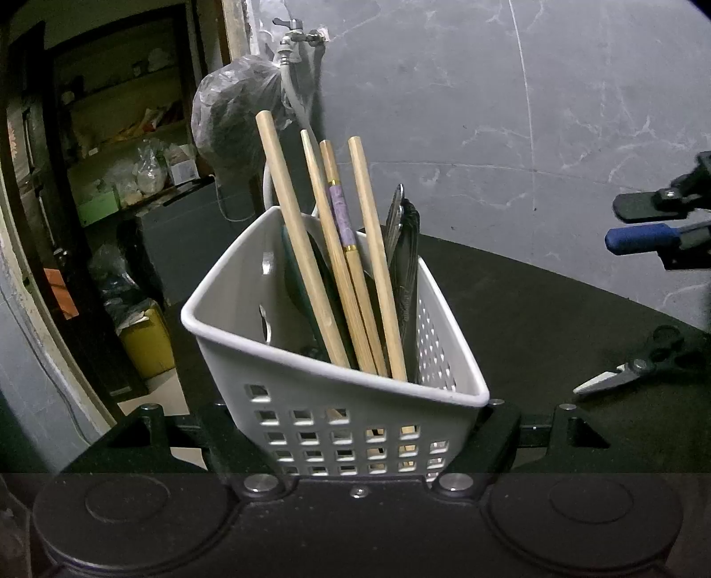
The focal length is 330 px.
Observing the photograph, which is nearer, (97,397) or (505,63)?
(505,63)

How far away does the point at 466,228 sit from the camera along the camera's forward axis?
53.5cm

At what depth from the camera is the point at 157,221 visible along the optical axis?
95.9 cm

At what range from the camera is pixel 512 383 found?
10.54 inches

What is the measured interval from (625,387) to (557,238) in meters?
0.245

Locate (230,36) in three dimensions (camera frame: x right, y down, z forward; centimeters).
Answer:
(-33.9, -71.2, 60.5)

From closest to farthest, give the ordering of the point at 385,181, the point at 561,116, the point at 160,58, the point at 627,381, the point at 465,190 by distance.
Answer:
the point at 627,381
the point at 561,116
the point at 465,190
the point at 385,181
the point at 160,58

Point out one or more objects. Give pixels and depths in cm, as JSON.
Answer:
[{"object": "dark tabletop", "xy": [533, 303], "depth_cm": 37.0}]

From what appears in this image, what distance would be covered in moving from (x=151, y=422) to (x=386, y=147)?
0.636 m

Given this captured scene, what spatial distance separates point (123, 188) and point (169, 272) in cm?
97.3

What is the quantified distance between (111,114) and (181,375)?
190.3 centimetres

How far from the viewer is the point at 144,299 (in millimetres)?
1427

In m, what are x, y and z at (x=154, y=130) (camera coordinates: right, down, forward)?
(-1.160, -0.995, 1.416)

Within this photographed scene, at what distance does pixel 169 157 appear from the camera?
1556mm

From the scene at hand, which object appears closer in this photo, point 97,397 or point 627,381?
point 627,381

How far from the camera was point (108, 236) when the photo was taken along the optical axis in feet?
4.800

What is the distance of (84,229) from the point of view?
1.351m

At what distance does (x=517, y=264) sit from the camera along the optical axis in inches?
18.16
